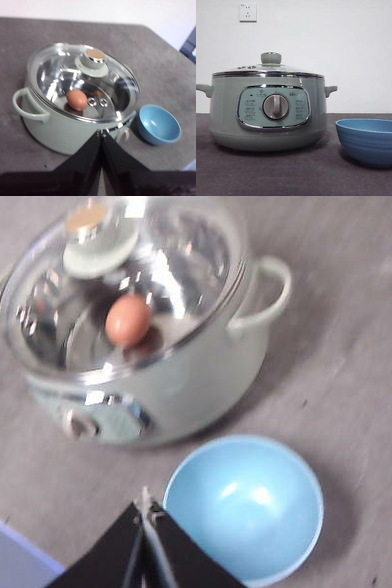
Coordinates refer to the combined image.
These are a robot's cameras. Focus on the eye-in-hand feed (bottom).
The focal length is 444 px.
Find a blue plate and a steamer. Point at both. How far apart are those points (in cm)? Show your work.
Blue plate: at (245, 508), depth ≈ 38.5 cm
Steamer: at (157, 388), depth ≈ 35.6 cm
Difference in the image plane ≈ 12.8 cm
Depth difference = 38.5 − 35.6 = 2.9 cm
Straight-line distance = √(difference in the image plane² + depth difference²) = √(12.8² + 2.9²) = 13.1 cm
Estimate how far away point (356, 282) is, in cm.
47.1
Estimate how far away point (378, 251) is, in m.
0.48
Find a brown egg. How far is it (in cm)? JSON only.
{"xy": [129, 318], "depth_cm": 43.8}
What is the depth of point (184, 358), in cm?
34.3
